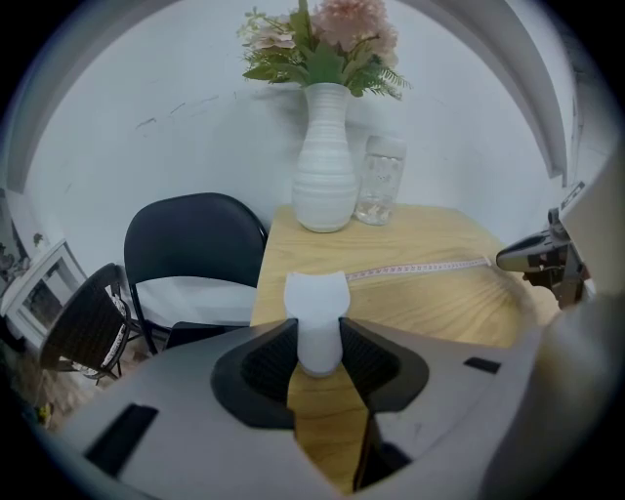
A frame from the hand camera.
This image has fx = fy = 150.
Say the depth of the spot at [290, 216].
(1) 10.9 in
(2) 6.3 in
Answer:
1
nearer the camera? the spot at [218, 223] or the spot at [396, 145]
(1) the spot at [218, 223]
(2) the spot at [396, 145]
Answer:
2
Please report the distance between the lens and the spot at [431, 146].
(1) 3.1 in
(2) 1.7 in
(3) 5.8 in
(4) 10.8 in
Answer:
4
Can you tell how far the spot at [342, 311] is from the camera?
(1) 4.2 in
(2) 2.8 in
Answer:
1
